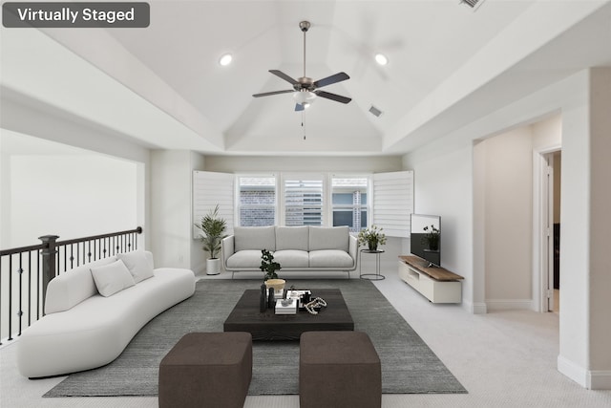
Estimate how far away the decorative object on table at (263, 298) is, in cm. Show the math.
Edge pixels: (263, 283), (263, 313)
True size ≈ 31.8 cm
Apparent size = 313 - 283 = 30 px
Focal length ≈ 310 px
Distance = focal length * true size / apparent size = 310 * 31.8 / 30 = 328.6 cm
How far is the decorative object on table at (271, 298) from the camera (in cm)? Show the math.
Edge pixels: (271, 287), (271, 309)
True size ≈ 23.9 cm
Apparent size = 309 - 287 = 22 px
Distance = focal length * true size / apparent size = 310 * 23.9 / 22 = 336.8 cm
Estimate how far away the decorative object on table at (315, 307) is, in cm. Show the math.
Edge pixels: (307, 312), (324, 299)
True size ≈ 22.6 cm
Apparent size = sqrt((324 - 307)^2 + (312 - 299)^2) = 21 px
Distance = focal length * true size / apparent size = 310 * 22.6 / 21 = 333.6 cm
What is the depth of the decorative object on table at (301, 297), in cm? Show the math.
Edge pixels: (286, 297), (312, 297)
True size ≈ 30.6 cm
Apparent size = 312 - 286 = 26 px
Distance = focal length * true size / apparent size = 310 * 30.6 / 26 = 364.8 cm
